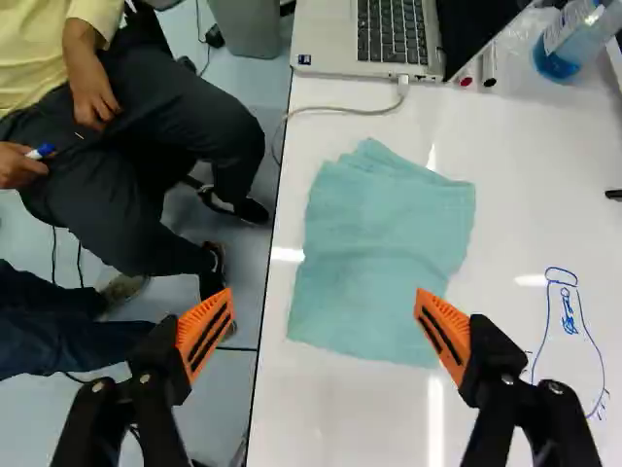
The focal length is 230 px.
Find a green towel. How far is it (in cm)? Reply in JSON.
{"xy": [384, 243], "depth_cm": 25.6}
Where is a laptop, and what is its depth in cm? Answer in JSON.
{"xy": [389, 34], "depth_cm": 34.6}
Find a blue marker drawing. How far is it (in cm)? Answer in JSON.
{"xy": [568, 300], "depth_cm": 27.0}
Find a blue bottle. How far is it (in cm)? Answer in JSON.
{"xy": [562, 49], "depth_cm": 31.4}
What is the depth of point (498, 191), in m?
0.302
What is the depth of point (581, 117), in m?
0.336
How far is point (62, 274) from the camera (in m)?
1.009
